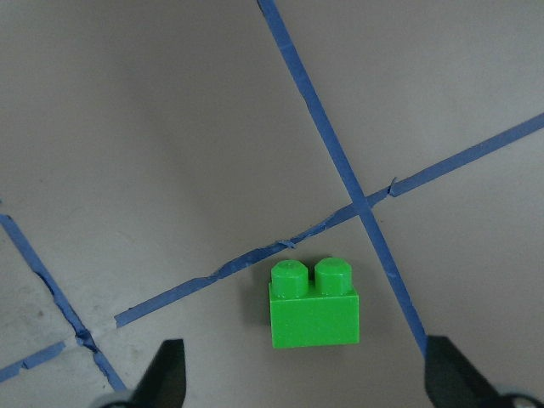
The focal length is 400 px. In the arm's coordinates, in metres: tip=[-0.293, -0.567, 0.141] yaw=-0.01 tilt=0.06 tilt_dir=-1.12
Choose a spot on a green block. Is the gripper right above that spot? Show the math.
Green block: at (312, 312)
Going straight down, the gripper lands at: (284, 249)
Offset right in the picture ≈ 0.017 m
Offset up in the picture ≈ -0.038 m
Picture right, in the arm's axes = (cos(yaw), sin(yaw)) = (cos(-0.01), sin(-0.01)) = (1.000, -0.010)
Picture up, in the arm's axes = (-sin(yaw), cos(yaw)) = (0.010, 1.000)
Move = offset right × picture right + offset up × picture up = 0.017 × (1.000, -0.010) + (-0.038) × (0.010, 1.000) = (0.017, -0.038) m
Target = tip + move = (-0.293, -0.567) + (0.017, -0.038) = (-0.276, -0.605) m
Distance to move = √(0.017² + (-0.038)²) = 0.042 m
Lined up (within 0.02 m)? 0.042 ≥ 0.02, so no
